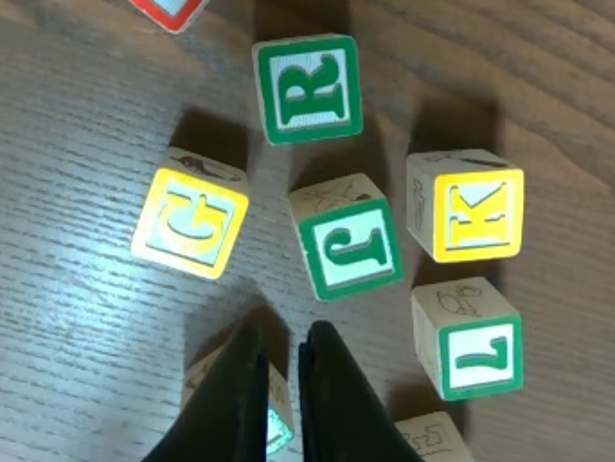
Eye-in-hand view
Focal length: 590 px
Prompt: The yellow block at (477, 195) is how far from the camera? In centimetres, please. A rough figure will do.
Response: Approximately 19 centimetres.

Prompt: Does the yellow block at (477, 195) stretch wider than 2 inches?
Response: No.

